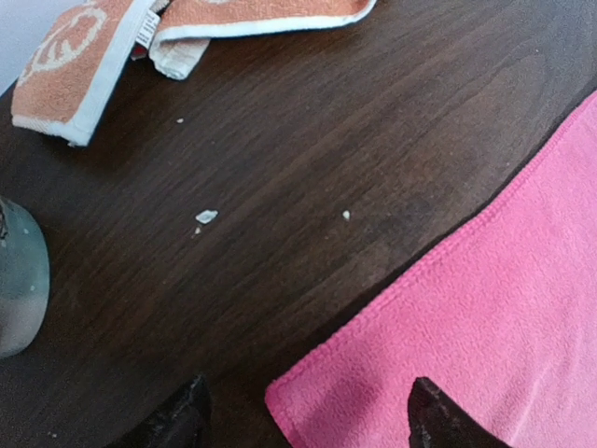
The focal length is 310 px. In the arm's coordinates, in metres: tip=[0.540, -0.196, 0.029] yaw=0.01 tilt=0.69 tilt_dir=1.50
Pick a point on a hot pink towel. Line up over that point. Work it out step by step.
Hot pink towel: pixel (490, 317)
Spot straight below the gripper: (307, 387)
Offset right in the image ≈ 0.080 m
Offset up in the image ≈ 0.022 m
Image right, in the arm's axes = (cos(yaw), sin(yaw)) = (cos(0.01), sin(0.01)) = (1.000, 0.010)
Image up, in the arm's axes = (-sin(yaw), cos(yaw)) = (-0.010, 1.000)
Move = offset right × image right + offset up × image up = 0.080 × (1.000, 0.010) + 0.022 × (-0.010, 1.000) = (0.080, 0.023) m
Goal = tip + move = (0.540, -0.196) + (0.080, 0.023) = (0.620, -0.173) m
Distance to move = √(0.080² + 0.023²) = 0.083 m
Lined up before moving (within 0.02 m)? 0.083 ≥ 0.02, so no
